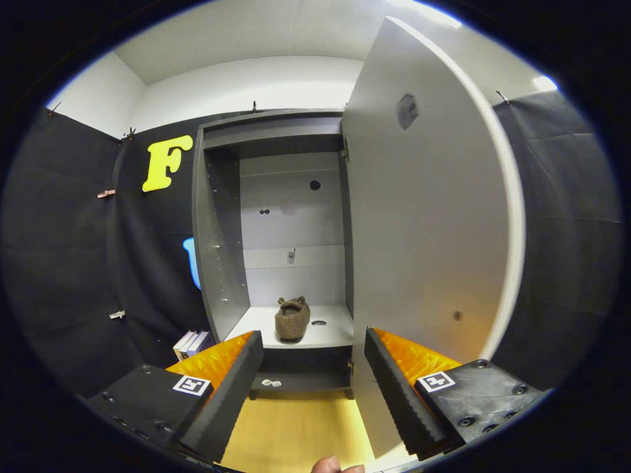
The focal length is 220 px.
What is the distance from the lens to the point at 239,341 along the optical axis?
4.65 inches

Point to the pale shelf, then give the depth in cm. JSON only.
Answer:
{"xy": [331, 332], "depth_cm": 50.4}

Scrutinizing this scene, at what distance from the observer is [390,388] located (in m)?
0.08

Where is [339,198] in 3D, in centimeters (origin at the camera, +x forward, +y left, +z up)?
(70.8, -8.0, 14.5)

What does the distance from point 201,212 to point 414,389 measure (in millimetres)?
509

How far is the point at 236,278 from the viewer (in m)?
0.61

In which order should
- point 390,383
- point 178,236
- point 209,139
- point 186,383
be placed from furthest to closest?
point 178,236 > point 209,139 > point 390,383 > point 186,383

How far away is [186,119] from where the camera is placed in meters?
0.81

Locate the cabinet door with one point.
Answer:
[426, 217]

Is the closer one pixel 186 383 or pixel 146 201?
pixel 186 383

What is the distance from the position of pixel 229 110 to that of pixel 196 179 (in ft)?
2.50

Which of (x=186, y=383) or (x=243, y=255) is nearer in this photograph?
(x=186, y=383)

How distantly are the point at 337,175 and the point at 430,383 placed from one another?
0.72 meters

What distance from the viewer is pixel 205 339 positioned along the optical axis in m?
0.56

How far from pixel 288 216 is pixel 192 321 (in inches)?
25.94

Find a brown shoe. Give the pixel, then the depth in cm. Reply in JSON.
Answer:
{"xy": [292, 318], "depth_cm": 46.5}

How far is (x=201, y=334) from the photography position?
0.59 m

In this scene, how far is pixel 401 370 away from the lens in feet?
0.27

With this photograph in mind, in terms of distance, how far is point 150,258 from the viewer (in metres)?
0.74

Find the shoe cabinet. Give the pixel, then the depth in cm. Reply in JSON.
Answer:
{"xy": [219, 249], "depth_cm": 52.8}

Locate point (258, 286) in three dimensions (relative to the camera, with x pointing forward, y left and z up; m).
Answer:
(0.703, 0.195, -0.197)
